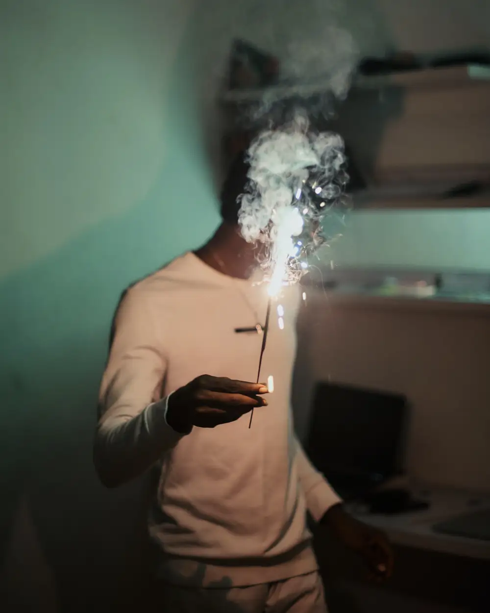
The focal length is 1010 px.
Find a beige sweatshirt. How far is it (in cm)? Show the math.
Pixel: (222, 464)
Edges: (168, 265), (249, 584)
Apparent size = √((249 - 168)² + (584 - 265)²) = 329 px
True size ≈ 61.2 cm
Depth = focal length × true size / apparent size = 1010 × 61.2 / 329 = 187.9 cm
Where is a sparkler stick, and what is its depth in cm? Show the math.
Pixel: (262, 349)
Edges: (250, 426), (269, 298)
Apparent size = √((269 - 250)² + (426 - 298)²) = 129 px
True size ≈ 21.8 cm
Depth = focal length × true size / apparent size = 1010 × 21.8 / 129 = 170.7 cm
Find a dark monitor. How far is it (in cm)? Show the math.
Pixel: (355, 436)
Edges: (352, 387), (360, 494)
Apparent size = √((360 - 352)² + (494 - 387)²) = 107 px
True size ≈ 28.6 cm
Depth = focal length × true size / apparent size = 1010 × 28.6 / 107 = 270.0 cm
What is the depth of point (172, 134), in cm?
258.0
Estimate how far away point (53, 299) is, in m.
2.18
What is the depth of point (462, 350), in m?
2.66
